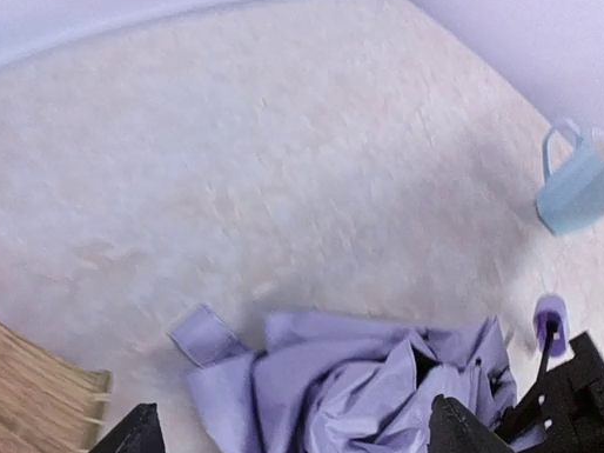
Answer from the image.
In a list sorted by increasing x-coordinate, would an object exactly at the image centre come before or after the light blue cup?
before
Which image direction, left or right, takes a centred tool toward the light blue cup?
right
